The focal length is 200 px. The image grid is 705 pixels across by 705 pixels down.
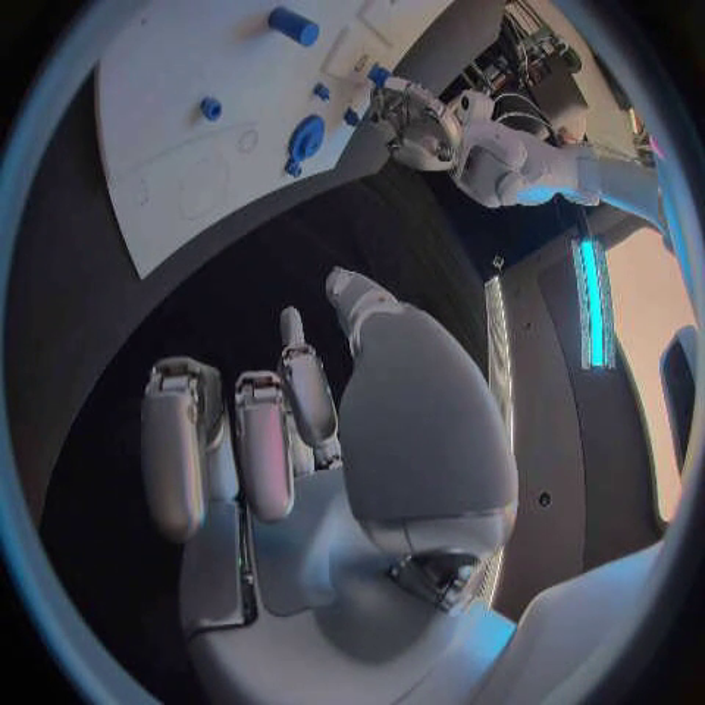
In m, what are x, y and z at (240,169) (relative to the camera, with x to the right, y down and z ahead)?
(-0.124, -0.170, 0.173)

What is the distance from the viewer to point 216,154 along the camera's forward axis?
130 millimetres

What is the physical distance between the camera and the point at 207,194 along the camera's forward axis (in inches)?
6.23

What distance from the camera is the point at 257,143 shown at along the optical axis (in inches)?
6.37

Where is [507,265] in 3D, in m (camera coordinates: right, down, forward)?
(2.338, -1.015, 2.216)

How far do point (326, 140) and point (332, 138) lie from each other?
1.5 cm

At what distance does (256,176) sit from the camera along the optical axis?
0.206m

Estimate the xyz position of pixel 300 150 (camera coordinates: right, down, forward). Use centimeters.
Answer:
(-6.5, -22.5, 21.7)

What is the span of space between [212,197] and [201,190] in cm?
2.2

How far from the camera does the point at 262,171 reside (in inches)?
8.14

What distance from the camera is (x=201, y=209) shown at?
0.166 meters

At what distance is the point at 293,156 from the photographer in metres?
0.218

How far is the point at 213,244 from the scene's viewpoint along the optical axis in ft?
0.824

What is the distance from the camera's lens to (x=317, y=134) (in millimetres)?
210
